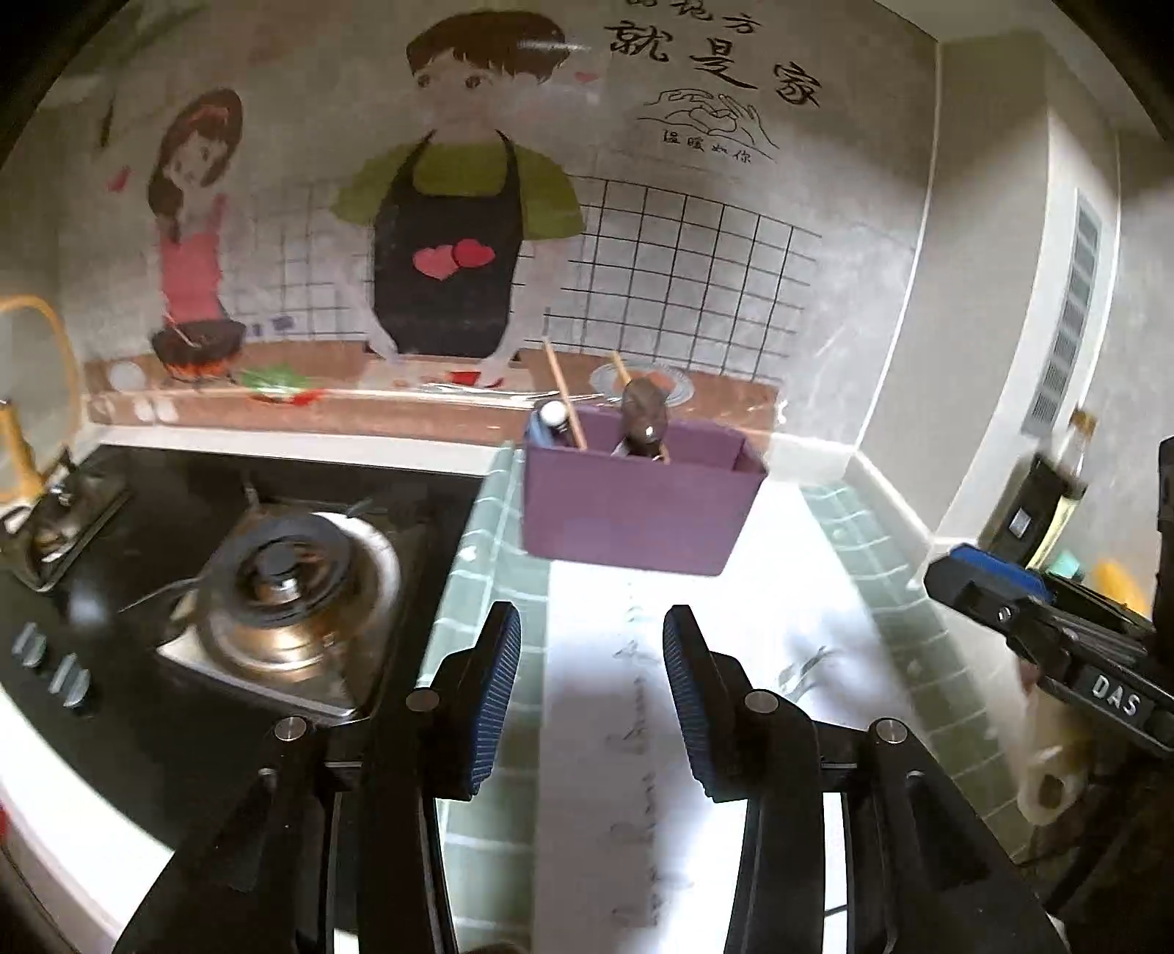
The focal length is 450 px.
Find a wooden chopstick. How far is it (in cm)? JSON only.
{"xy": [552, 359], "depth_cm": 45.4}
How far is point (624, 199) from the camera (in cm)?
38.0
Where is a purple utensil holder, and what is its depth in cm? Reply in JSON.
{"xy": [593, 505], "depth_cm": 34.5}
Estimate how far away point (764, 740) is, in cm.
6.7
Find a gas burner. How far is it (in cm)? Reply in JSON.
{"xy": [287, 614], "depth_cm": 24.2}
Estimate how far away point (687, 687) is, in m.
0.091
